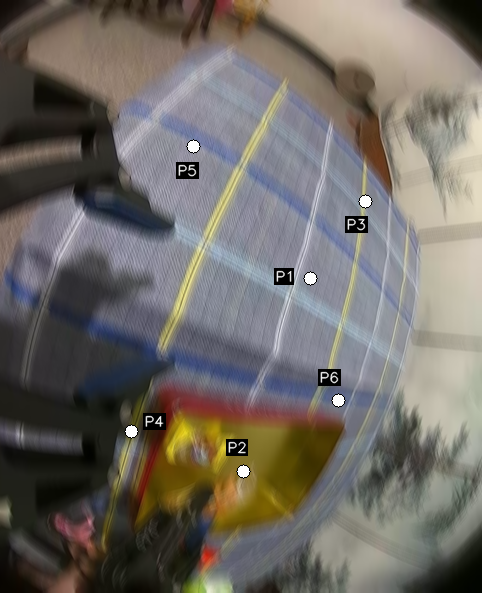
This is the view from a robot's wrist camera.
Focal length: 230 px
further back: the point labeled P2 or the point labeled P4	The point labeled P2
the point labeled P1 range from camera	259 millimeters
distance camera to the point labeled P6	298 millimeters
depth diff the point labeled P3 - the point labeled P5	138 millimeters
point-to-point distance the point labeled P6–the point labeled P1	200 millimeters
